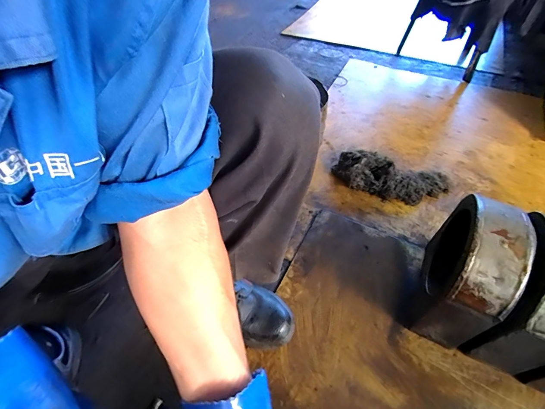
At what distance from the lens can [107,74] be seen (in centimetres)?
18.2

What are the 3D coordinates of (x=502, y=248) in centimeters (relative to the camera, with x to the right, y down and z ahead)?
(34.2, 6.5, 44.0)

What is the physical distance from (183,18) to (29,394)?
28.7 centimetres

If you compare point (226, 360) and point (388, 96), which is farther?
point (388, 96)

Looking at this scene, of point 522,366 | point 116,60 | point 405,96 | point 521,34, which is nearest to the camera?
point 116,60

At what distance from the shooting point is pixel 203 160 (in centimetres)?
24.1

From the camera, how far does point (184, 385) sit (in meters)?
0.262

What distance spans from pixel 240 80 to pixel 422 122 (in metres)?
0.979

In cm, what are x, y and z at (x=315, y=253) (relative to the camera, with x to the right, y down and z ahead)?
(10.2, 11.5, 70.4)

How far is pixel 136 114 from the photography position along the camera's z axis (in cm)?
20.3

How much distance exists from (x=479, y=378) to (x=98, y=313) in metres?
0.747

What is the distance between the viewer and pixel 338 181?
861mm

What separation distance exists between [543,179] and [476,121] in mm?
286

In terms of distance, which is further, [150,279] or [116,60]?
[150,279]

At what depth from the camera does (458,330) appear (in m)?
0.506

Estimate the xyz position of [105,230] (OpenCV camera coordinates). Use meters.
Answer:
(-0.195, 0.030, 0.346)

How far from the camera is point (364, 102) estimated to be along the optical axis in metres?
1.163

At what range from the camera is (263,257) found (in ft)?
1.559

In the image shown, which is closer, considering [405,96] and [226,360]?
[226,360]

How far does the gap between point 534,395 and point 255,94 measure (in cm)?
70.4

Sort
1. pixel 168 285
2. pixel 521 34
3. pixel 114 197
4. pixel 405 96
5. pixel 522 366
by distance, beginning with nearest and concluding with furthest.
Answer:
pixel 114 197 < pixel 168 285 < pixel 522 366 < pixel 405 96 < pixel 521 34

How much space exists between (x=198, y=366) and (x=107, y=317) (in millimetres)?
472

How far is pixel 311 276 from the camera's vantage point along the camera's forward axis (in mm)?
662
